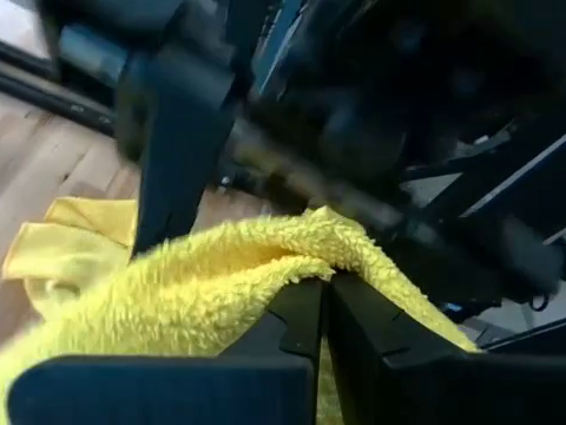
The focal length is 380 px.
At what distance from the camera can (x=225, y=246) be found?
0.337 ft

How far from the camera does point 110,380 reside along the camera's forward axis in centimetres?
3.4

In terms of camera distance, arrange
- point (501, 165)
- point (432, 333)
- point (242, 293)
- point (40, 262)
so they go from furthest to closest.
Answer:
point (501, 165), point (40, 262), point (242, 293), point (432, 333)

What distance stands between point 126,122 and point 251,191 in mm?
481

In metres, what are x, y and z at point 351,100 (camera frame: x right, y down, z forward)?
(0.021, -0.033, 0.114)

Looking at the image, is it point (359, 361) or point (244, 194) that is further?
point (244, 194)

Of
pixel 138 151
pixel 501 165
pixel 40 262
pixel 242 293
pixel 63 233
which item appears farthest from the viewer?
pixel 501 165

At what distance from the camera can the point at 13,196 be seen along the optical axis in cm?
44.2

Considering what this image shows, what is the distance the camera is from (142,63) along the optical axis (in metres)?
0.10

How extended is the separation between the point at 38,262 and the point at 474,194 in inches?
21.07

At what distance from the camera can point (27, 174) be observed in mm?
464

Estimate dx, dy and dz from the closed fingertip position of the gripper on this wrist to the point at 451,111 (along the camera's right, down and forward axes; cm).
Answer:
(3.7, -5.0, 0.3)

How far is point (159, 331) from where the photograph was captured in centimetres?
9.3

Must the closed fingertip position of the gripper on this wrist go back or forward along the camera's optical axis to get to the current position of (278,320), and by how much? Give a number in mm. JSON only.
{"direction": "back", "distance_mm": 39}

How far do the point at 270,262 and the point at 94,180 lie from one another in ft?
1.53

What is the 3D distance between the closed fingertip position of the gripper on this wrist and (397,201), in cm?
4.6

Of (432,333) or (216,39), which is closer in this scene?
(432,333)

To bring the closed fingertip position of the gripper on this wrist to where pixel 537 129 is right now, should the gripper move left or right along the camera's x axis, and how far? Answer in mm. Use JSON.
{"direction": "right", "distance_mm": 282}

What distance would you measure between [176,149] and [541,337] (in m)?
1.84

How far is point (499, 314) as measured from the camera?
205.2 centimetres

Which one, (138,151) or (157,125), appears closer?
(157,125)

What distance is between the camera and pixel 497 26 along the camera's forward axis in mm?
79

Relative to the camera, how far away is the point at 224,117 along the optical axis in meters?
0.10

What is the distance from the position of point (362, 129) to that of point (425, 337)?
7.0 centimetres

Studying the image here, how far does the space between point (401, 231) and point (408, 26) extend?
0.214 feet

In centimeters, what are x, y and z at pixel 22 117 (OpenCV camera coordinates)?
(-34.2, -12.5, 50.6)

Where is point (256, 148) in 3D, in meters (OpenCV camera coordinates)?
(-0.009, -0.021, 0.124)
